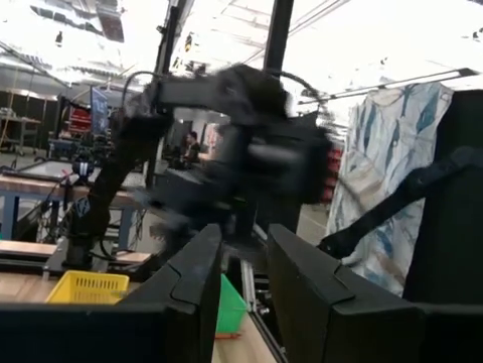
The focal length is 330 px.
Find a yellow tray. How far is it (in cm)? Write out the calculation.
Location: (85, 287)
Opposite edges: (56, 287), (127, 288)
Span in the image = √((127 − 56)² + (288 − 287)²) = 71 px
True span ≈ 12.3 cm
Depth = focal length × true span ÷ span in the image = 330 × 12.3 ÷ 71 = 57.2 cm
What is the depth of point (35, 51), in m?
4.822
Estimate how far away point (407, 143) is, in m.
1.922
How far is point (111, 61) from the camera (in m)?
4.988
